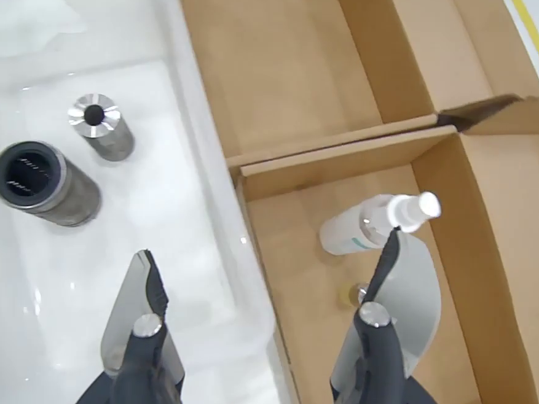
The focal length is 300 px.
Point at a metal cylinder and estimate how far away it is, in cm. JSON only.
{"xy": [35, 180], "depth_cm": 23.1}
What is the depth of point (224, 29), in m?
0.308
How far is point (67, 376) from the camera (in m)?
0.250
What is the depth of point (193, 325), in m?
0.276
